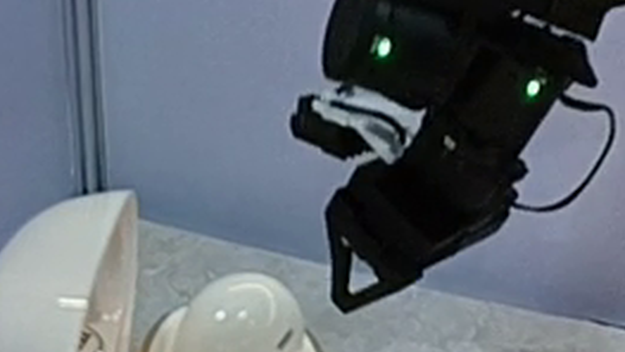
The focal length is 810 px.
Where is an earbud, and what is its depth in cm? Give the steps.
Pixel: (243, 324)
Edges: (179, 330), (305, 330)
Span in the image = 305 - 179 = 126 px
Physical span ≈ 1.4 cm
Distance from the camera = focal length · physical span / span in the image = 810 · 1.4 / 126 = 9.0 cm
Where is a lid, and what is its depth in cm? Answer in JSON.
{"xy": [43, 341], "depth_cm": 7.1}
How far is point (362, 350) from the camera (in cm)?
71.2
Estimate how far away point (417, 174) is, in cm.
43.9
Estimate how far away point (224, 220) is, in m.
0.991
